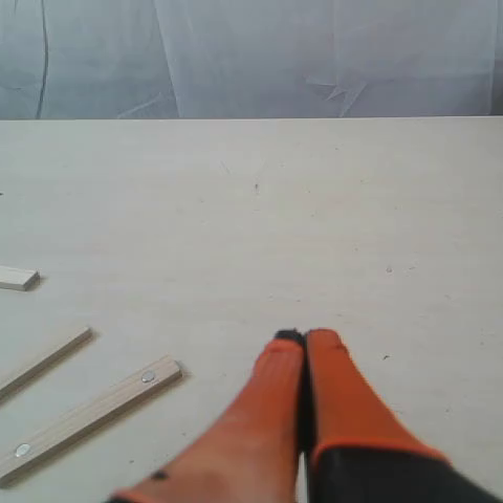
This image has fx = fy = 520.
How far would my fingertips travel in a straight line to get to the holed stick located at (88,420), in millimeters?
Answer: 237 millimeters.
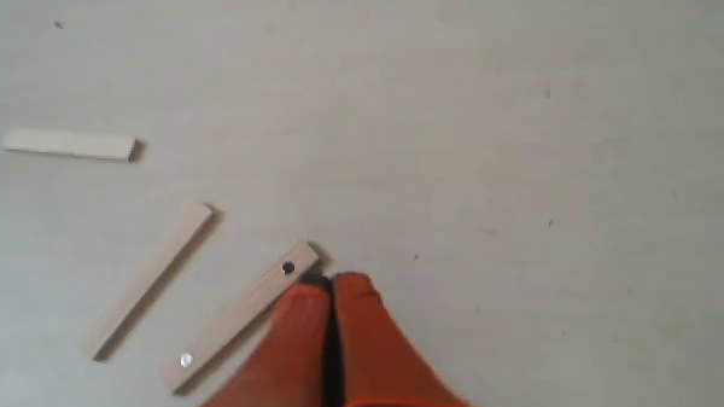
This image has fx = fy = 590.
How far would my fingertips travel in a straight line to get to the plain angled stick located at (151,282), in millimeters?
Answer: 277 millimeters.
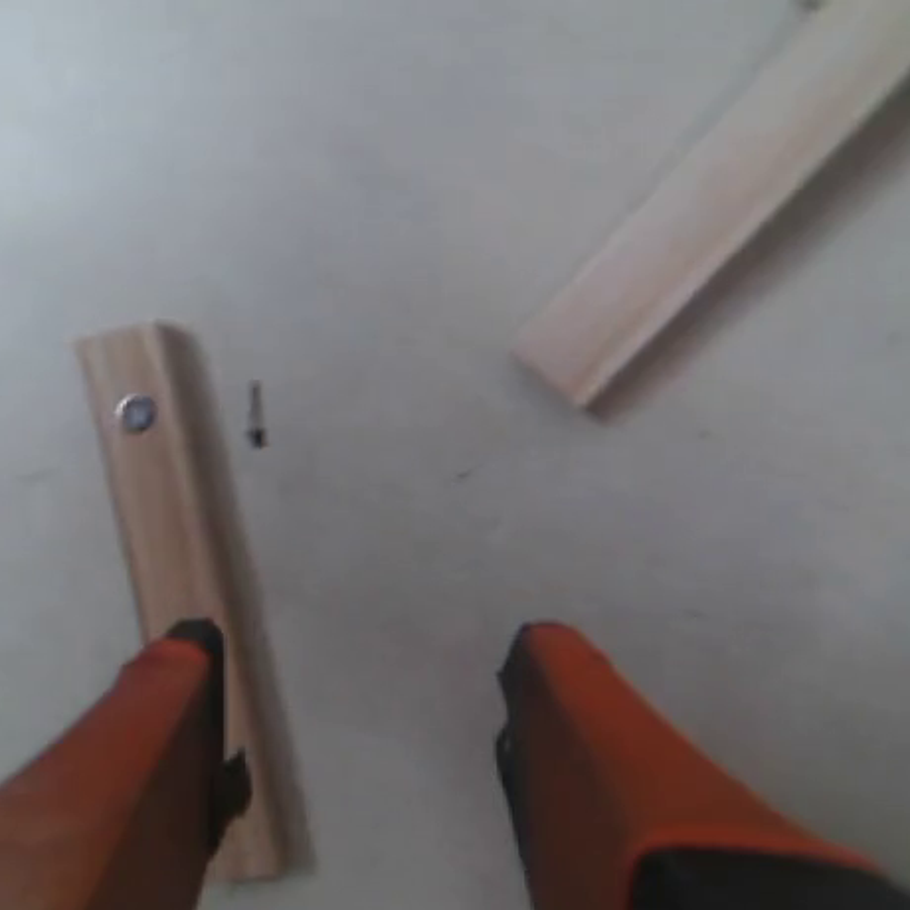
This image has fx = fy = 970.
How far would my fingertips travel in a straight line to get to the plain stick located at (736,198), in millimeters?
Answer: 108 millimeters.
